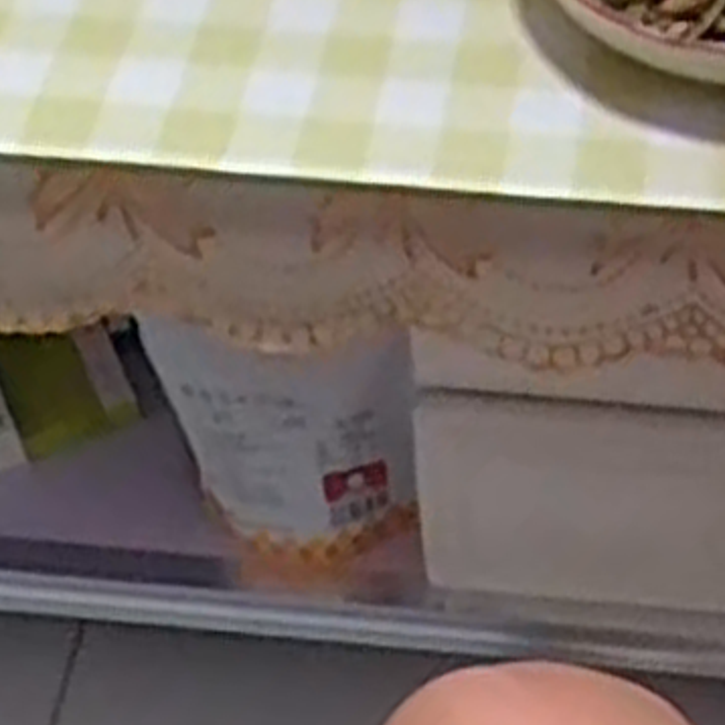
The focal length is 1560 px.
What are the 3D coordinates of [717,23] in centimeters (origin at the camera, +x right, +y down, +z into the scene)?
(15.1, -14.4, 65.9)

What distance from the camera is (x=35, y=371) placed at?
3.452 feet

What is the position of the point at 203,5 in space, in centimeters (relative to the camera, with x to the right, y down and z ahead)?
(-7.2, -16.4, 73.5)

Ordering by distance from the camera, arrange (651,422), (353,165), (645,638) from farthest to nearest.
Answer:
(645,638) > (651,422) > (353,165)

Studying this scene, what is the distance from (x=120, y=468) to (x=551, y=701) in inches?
23.32

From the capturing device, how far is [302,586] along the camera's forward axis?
3.178 feet

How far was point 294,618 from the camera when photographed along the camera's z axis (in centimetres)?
101.5

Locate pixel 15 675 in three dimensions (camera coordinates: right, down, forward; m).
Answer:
(-0.242, 0.220, 1.109)

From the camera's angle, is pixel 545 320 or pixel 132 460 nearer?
pixel 545 320

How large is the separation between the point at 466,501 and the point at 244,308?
19.8cm

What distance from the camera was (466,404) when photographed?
78.7cm

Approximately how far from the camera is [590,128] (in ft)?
2.162

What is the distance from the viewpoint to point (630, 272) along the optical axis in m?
0.667

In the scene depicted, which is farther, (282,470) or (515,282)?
(282,470)

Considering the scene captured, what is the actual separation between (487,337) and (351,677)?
1.285 feet

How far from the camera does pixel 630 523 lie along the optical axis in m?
0.840

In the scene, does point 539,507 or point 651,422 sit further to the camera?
point 539,507

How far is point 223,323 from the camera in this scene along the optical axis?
2.384 ft

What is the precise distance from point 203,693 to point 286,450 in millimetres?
245

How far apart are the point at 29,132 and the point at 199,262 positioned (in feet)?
0.292

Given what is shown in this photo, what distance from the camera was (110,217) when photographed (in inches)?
27.36

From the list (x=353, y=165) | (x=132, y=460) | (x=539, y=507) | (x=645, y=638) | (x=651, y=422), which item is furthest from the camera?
(x=132, y=460)

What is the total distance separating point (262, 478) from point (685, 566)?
249mm
